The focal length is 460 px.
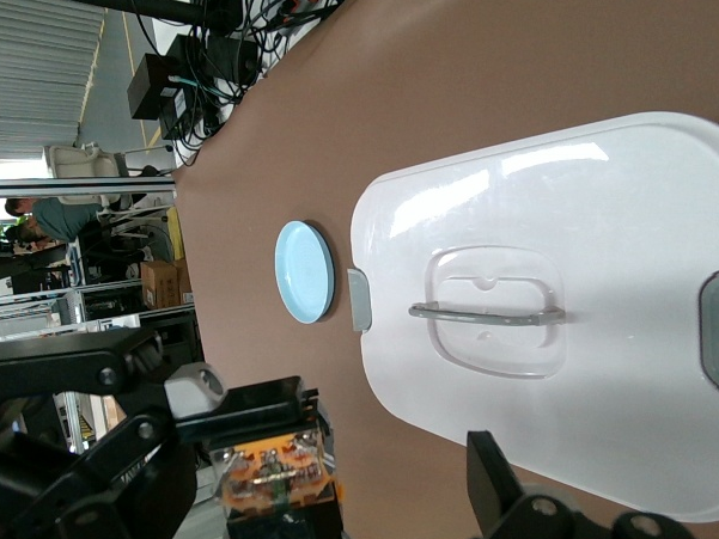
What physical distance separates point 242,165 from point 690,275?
0.908 meters

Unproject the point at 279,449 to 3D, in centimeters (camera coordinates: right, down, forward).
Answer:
(-3.7, 8.5, 21.6)

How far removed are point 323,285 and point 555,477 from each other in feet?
1.695

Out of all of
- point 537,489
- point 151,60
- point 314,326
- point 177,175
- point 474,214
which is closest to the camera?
point 474,214

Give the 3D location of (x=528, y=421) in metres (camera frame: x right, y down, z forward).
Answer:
(0.123, 0.111, 0.334)

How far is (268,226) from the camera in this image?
0.944 m

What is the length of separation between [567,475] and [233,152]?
92.5cm

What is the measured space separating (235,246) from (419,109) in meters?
0.649

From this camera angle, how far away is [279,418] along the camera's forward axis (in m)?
0.218

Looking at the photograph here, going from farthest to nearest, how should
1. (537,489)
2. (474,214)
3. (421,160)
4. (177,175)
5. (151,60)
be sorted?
(177,175), (151,60), (421,160), (537,489), (474,214)

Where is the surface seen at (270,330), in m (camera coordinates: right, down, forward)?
(-0.190, 0.131, 0.996)

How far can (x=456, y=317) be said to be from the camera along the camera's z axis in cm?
35.1

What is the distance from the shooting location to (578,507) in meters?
0.452

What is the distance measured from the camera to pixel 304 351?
2.920ft

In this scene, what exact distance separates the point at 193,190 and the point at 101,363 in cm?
112.3

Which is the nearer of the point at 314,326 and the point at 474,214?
the point at 474,214

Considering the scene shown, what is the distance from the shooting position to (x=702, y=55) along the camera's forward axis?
34.5 centimetres

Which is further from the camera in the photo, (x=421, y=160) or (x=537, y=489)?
(x=421, y=160)

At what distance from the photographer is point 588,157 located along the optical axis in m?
0.276

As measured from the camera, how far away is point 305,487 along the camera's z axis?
21.2 centimetres

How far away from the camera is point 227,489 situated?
0.219 meters

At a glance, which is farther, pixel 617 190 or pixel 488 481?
pixel 617 190

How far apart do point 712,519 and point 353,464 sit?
2.040 ft
